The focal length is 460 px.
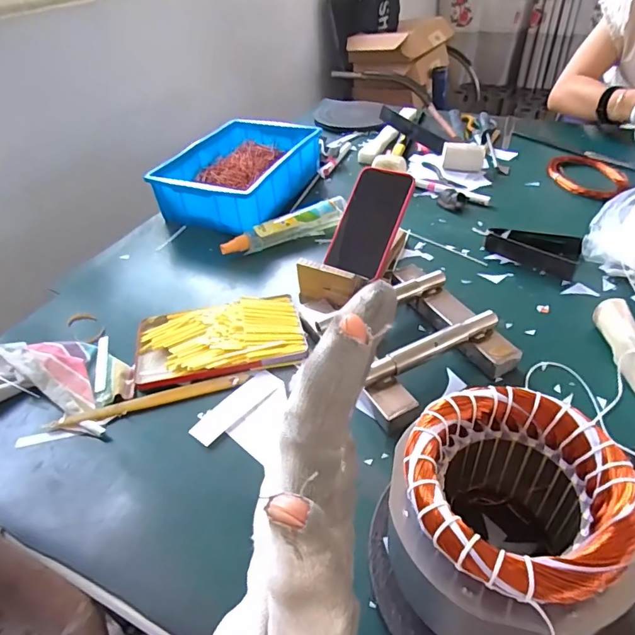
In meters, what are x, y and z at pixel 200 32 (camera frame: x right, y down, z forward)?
(-0.345, -0.836, 1.355)

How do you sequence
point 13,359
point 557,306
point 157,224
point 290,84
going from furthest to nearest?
point 290,84 → point 157,224 → point 557,306 → point 13,359

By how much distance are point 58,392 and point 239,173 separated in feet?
1.537

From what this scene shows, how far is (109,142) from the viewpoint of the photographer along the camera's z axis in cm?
137.7

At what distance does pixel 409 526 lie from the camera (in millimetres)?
289

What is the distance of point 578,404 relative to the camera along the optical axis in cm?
47.6

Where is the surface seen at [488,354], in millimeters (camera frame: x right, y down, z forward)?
(184, 40, 497)

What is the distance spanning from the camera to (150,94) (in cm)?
135.5

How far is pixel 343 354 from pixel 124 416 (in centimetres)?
41.6

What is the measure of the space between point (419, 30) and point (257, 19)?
0.584 metres

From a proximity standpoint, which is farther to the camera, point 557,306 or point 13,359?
point 557,306

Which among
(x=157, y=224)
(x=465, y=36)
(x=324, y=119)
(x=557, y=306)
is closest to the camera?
(x=557, y=306)

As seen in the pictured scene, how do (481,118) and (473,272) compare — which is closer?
(473,272)

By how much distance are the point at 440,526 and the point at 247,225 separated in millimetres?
557

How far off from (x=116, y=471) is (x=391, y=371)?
28.7 cm

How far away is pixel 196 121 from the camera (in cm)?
150.3

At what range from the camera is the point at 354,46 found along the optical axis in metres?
1.655

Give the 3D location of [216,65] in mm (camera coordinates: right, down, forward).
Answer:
(-317, -791, 1447)

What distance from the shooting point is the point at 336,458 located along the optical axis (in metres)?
0.161

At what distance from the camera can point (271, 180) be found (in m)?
0.735

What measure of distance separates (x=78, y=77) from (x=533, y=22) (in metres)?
2.215

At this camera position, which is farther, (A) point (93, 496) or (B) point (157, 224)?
(B) point (157, 224)

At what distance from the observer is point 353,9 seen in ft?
5.627
